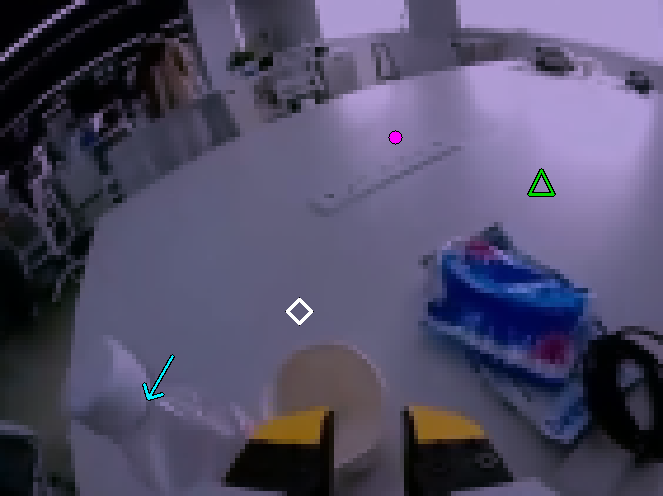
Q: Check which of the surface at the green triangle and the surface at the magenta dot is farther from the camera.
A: the surface at the magenta dot
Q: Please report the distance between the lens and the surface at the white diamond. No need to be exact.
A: 12 inches
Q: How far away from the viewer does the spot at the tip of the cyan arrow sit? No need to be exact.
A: 3 inches
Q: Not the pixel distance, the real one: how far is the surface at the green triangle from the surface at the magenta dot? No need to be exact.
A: 12 inches
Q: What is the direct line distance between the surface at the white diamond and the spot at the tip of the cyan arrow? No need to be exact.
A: 9 inches
